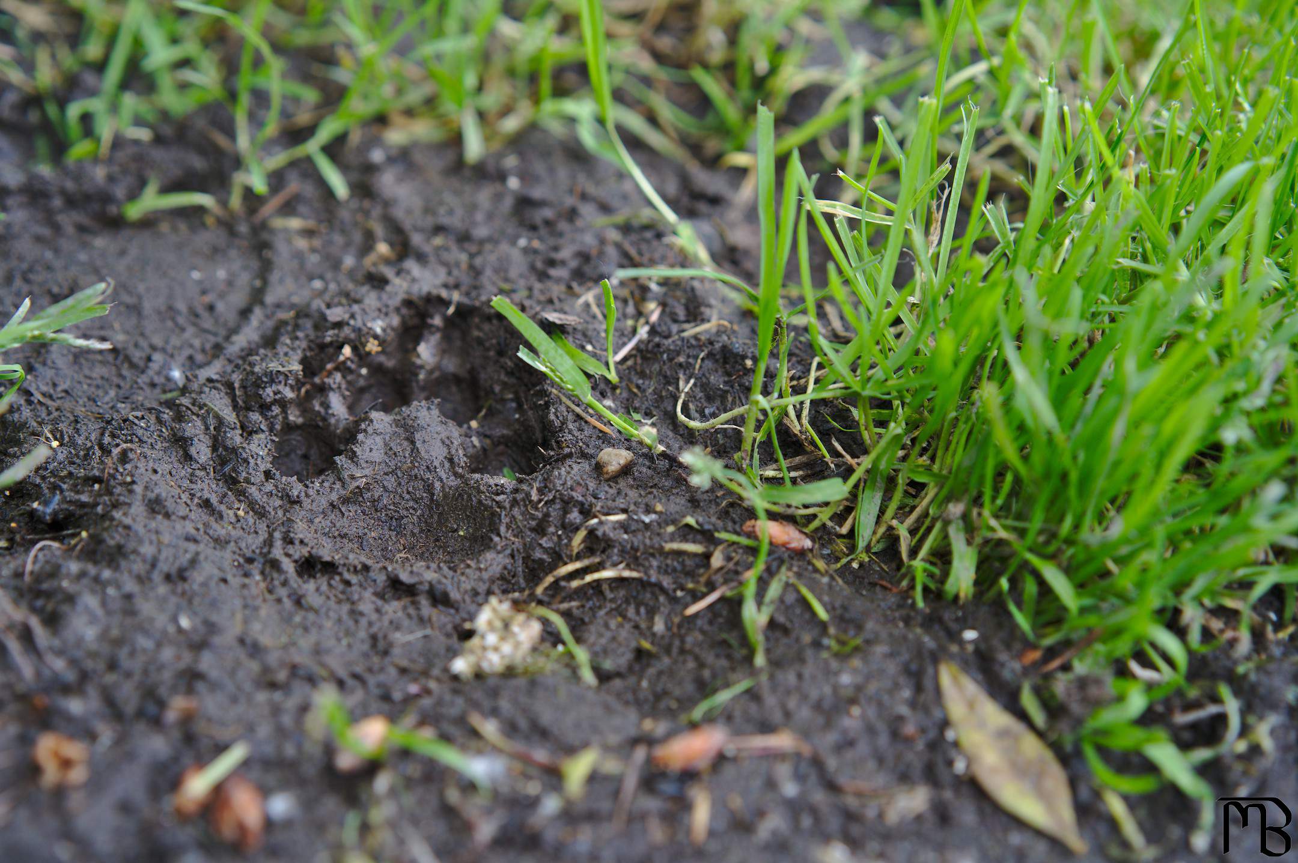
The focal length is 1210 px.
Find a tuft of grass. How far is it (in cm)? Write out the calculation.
Position in the image: (572, 367)
Endpoints: (495, 297), (662, 450)
Size in pixels = sqrt((662 - 495)**2 + (450 - 297)**2) = 226 px
Actual size ~ 4.8 cm
Depth = focal length * actual size / size in pixels = 1210 * 4.8 / 226 = 25.7 cm
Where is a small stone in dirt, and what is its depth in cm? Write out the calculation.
Position in the image: (497, 640)
Endpoints: (457, 676), (529, 614)
Size in pixels = sqrt((529 - 457)**2 + (676 - 614)**2) = 95 px
Actual size ~ 1.8 cm
Depth = focal length * actual size / size in pixels = 1210 * 1.8 / 95 = 22.9 cm
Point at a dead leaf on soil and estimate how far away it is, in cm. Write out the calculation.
Position in the image: (1009, 760)
Endpoints: (937, 666), (1084, 853)
Size in pixels = sqrt((1084 - 937)**2 + (853 - 666)**2) = 238 px
Actual size ~ 4.2 cm
Depth = focal length * actual size / size in pixels = 1210 * 4.2 / 238 = 21.4 cm
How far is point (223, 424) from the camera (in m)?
0.267
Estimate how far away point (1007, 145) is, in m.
0.337
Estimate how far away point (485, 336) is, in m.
0.294
